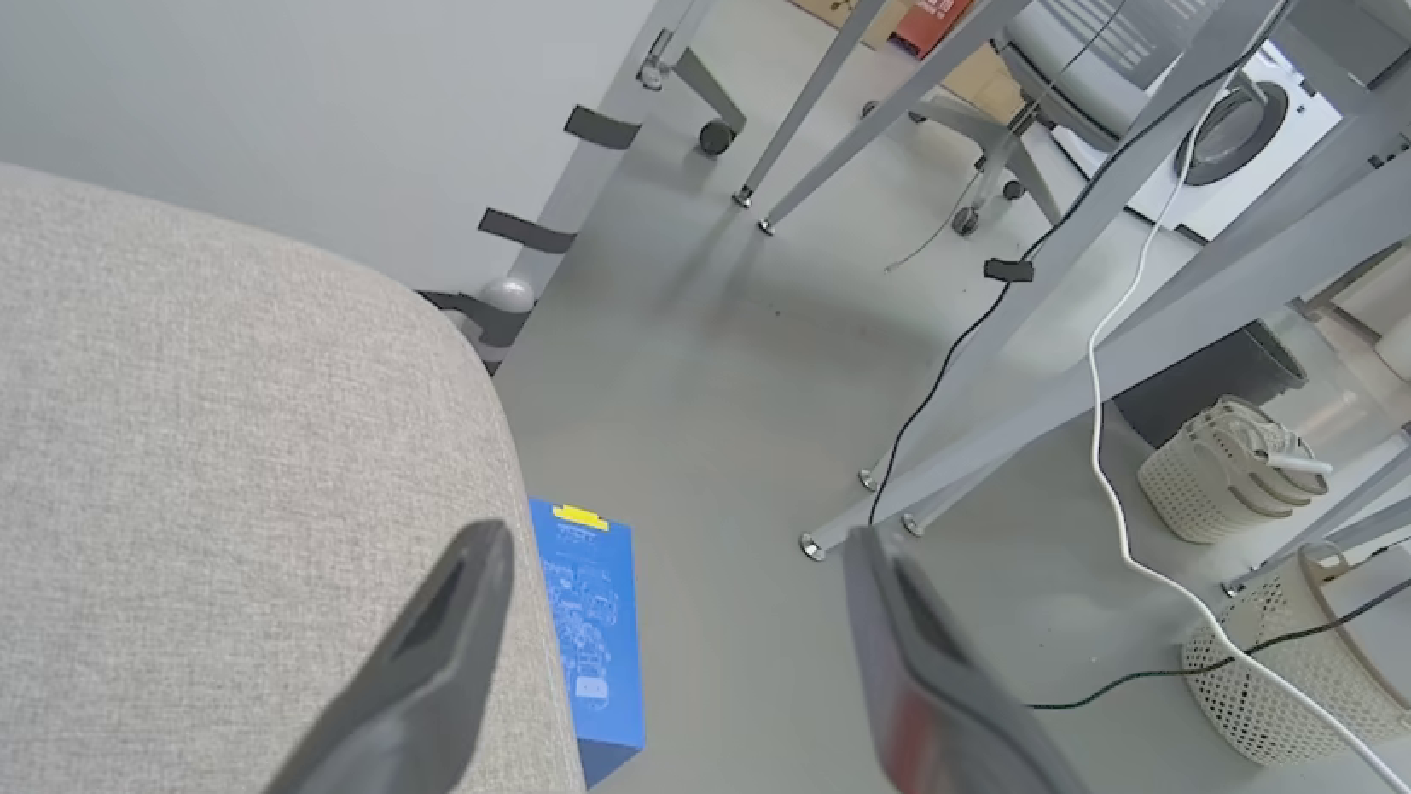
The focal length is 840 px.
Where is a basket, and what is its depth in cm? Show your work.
Location: (1217, 494)
Edge pixels: (1192, 421), (1261, 522)
Size in the image = √((1261 − 1192)² + (522 − 421)²) = 122 px
Physical size ≈ 25.3 cm
Depth = focal length × physical size / size in the image = 840 × 25.3 / 122 = 174.2 cm
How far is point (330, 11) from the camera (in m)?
0.45
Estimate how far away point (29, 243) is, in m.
0.29
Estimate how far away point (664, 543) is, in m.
1.03
